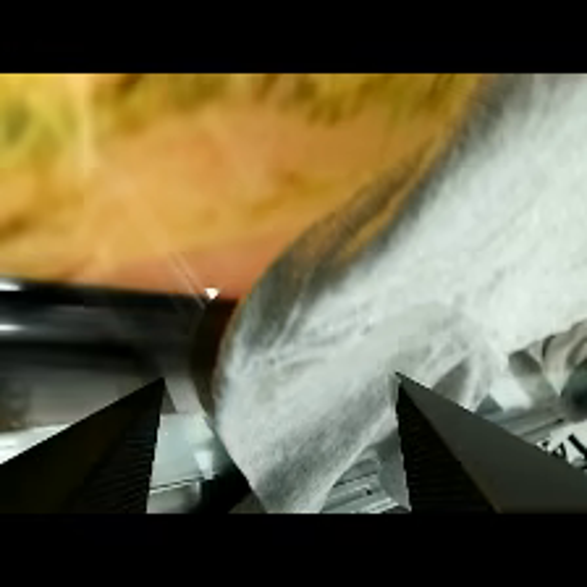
The camera depth at pixel [488, 210] is 0.211 m.
Of pixel [541, 179] and pixel [22, 428], the more distant from the viewpoint is pixel [541, 179].
Along the camera's viewing axis, pixel [533, 258] is 0.271 m out.
The distance between the lens and pixel [231, 182] is 0.144 m.
From where the picture was taken, pixel [174, 263] is about 0.152 m away.
